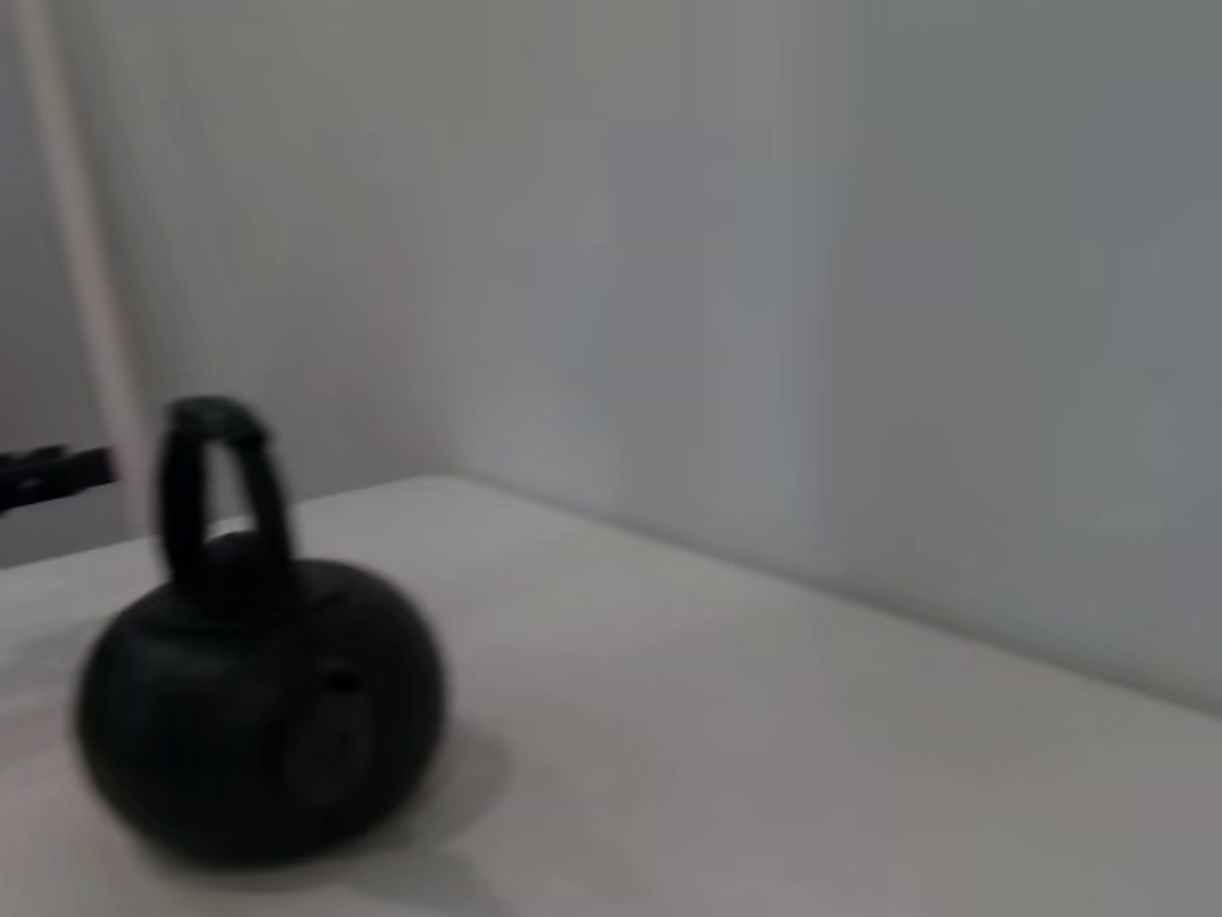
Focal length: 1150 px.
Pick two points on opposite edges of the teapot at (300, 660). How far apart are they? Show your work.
Real span ≈ 12.1 cm
Edge pixels: (130, 605), (444, 707)
Span in the image = √((444 − 130)² + (707 − 605)²) = 330 px
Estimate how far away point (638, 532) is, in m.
0.765
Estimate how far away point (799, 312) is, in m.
0.606
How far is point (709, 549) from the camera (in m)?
0.714
